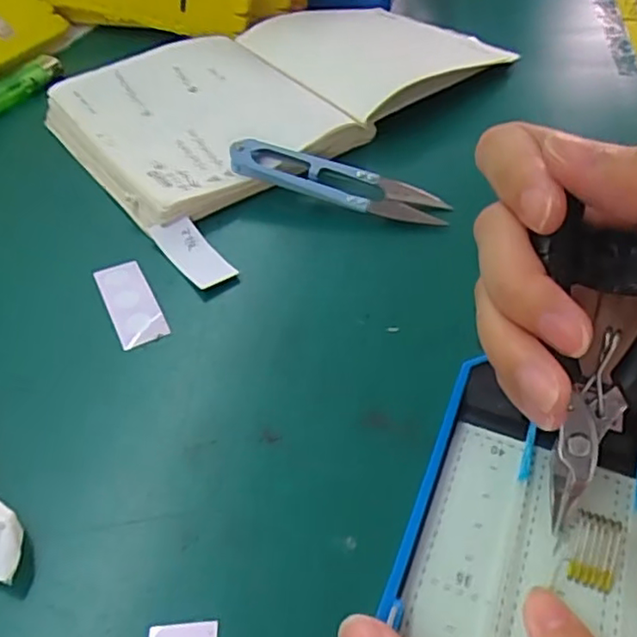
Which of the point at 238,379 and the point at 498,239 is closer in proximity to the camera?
the point at 498,239

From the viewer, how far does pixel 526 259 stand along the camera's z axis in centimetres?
16.4

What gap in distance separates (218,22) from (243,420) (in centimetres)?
29.5

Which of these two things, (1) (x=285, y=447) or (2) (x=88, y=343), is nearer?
(1) (x=285, y=447)

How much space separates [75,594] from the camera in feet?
0.590

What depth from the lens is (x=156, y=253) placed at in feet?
0.892

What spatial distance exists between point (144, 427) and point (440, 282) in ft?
0.426

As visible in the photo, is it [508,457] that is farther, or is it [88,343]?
[88,343]

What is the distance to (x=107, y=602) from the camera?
0.585ft

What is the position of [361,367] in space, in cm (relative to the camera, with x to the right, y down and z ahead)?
(1.6, 1.8, 23.5)

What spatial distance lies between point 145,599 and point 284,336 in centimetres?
10.4

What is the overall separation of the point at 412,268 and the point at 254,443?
0.104 m

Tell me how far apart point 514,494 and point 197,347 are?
0.406 feet

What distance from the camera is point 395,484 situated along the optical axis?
200mm

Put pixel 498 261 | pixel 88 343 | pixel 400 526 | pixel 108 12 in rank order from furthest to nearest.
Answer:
pixel 108 12, pixel 88 343, pixel 400 526, pixel 498 261

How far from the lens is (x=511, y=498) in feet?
0.627

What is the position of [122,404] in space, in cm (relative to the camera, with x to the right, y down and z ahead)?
(-6.9, 3.0, 22.2)

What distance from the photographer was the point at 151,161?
0.983 feet

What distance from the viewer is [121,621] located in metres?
0.174

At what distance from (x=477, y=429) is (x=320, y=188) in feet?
0.443

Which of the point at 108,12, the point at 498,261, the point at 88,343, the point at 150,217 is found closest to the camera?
the point at 498,261

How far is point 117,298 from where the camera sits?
25.2 cm

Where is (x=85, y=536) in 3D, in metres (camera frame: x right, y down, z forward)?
(-0.070, 0.065, 0.191)
